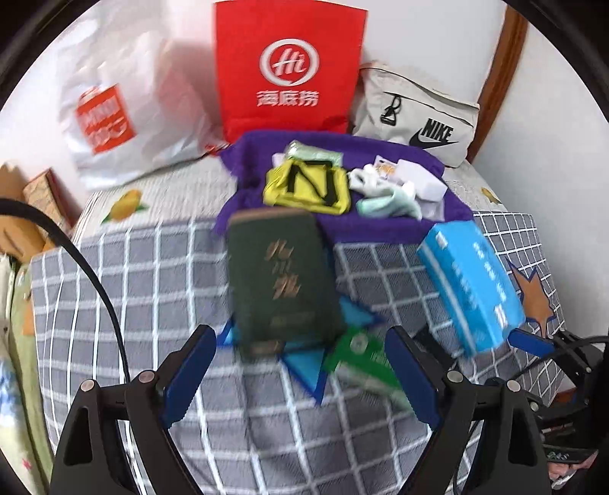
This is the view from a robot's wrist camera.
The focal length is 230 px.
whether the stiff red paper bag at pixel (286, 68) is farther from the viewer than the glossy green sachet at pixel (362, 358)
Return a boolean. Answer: true
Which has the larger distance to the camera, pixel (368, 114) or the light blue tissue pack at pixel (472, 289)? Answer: pixel (368, 114)
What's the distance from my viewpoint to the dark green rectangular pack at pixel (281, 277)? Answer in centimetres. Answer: 17.3 centimetres
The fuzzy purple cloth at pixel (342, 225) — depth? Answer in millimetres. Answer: 245 millimetres
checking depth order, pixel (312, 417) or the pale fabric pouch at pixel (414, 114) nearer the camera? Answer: pixel (312, 417)
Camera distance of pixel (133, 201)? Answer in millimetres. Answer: 281 millimetres
